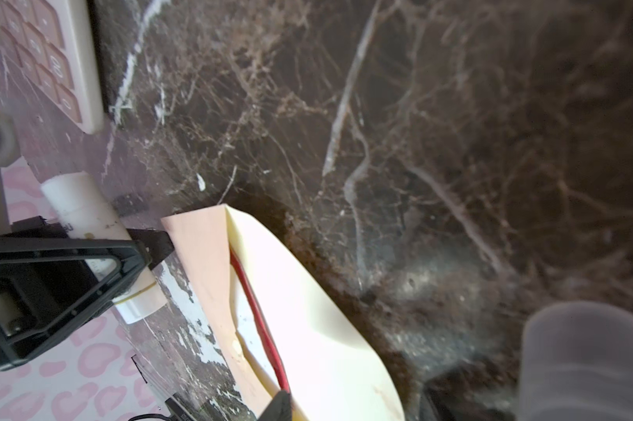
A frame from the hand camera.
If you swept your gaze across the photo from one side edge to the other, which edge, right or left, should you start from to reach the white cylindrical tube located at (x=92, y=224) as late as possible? Right.
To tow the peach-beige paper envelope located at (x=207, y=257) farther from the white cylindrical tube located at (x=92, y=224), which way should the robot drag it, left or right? Right.
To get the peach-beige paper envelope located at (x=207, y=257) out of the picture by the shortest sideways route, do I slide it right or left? Left.
